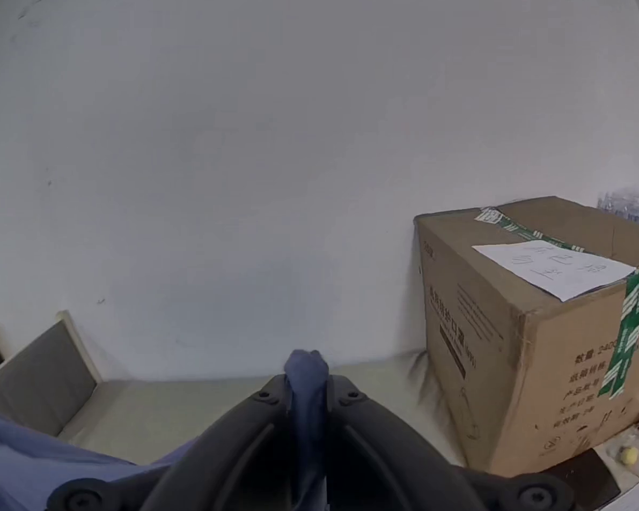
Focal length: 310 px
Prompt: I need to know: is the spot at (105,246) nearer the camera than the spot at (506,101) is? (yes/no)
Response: No

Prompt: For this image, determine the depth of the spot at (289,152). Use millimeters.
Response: Around 877 millimeters

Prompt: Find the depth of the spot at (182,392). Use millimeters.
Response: Around 1052 millimeters

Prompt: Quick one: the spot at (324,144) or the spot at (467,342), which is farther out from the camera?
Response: The spot at (324,144)

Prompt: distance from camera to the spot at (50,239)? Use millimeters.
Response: Around 995 millimeters

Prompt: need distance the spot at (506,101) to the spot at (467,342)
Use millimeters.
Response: Around 765 millimeters

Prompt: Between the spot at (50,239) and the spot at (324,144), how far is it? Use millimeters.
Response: Around 1235 millimeters

